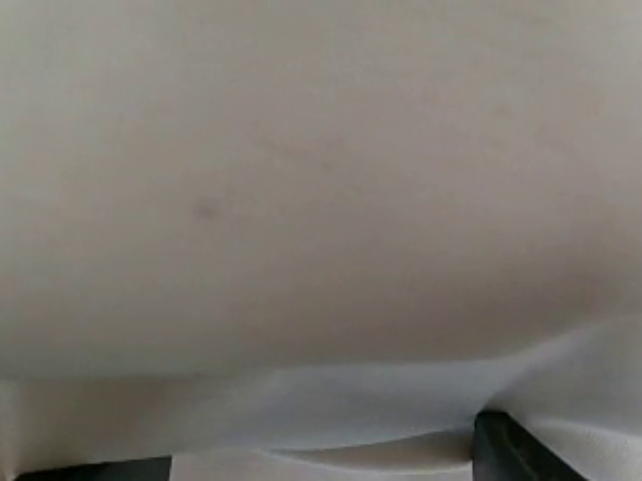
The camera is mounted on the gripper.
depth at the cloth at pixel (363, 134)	4.0 inches
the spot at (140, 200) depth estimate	4.3 inches
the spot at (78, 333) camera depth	4.7 inches
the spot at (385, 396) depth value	5.0 inches
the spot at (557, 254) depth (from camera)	4.3 inches
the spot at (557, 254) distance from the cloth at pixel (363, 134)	1.2 inches
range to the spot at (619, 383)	4.8 inches
